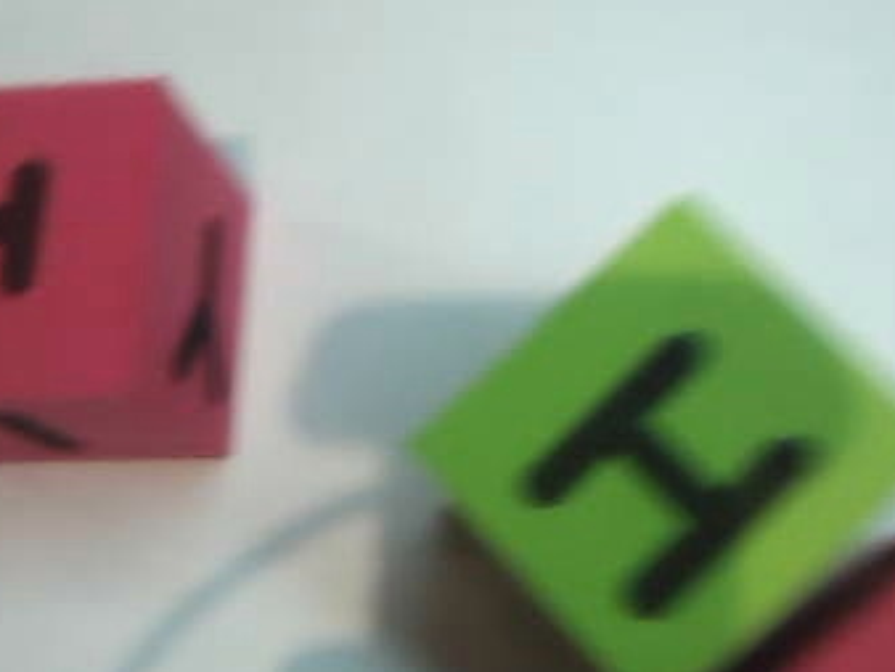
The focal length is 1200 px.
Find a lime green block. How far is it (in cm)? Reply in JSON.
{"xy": [676, 453], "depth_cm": 15.9}
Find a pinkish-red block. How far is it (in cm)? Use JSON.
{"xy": [35, 302], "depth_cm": 17.8}
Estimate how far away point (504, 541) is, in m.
0.16
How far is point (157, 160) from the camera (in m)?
0.18
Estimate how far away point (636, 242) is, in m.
0.17
